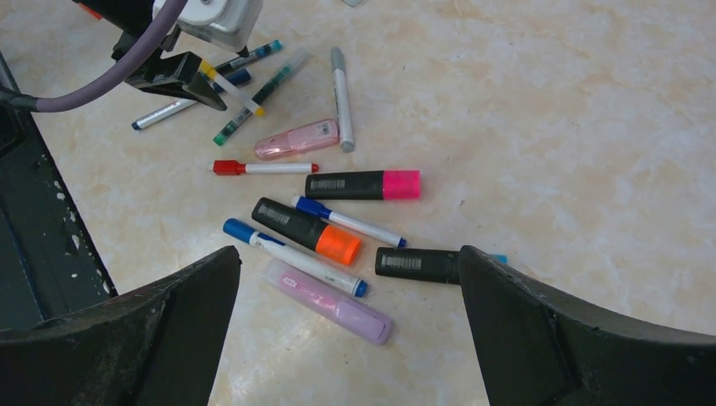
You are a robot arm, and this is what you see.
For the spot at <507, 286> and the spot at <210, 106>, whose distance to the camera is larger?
spot at <210, 106>
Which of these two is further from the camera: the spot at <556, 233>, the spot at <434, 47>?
spot at <434, 47>
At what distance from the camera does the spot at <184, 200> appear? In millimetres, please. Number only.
367
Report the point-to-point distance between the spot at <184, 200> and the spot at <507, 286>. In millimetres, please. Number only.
343
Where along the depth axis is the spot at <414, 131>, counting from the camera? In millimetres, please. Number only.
354
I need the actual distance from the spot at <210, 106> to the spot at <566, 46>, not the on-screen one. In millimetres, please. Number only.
352
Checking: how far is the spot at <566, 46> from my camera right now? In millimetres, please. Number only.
360
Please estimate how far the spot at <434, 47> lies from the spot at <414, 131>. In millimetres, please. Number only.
101
